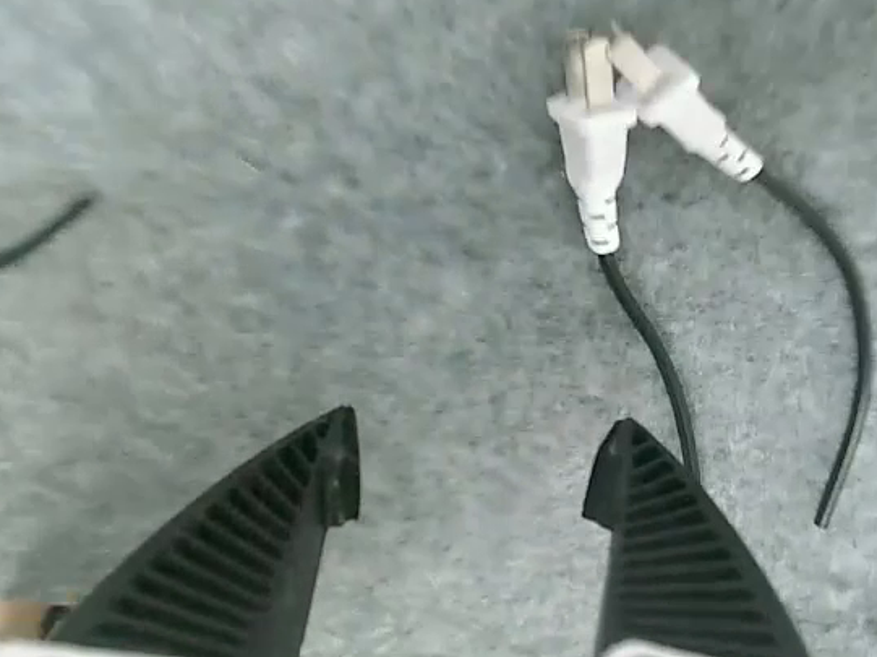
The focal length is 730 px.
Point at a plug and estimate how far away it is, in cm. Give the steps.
Position in the image: (592, 120)
Edges: (562, 150), (626, 132)
Size in the image = √((626 - 562)² + (150 - 132)²) = 66 px
True size ≈ 1.5 cm
Depth = focal length × true size / size in the image = 730 × 1.5 / 66 = 16.6 cm
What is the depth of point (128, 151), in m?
0.180
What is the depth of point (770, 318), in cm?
20.7
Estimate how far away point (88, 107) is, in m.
0.176
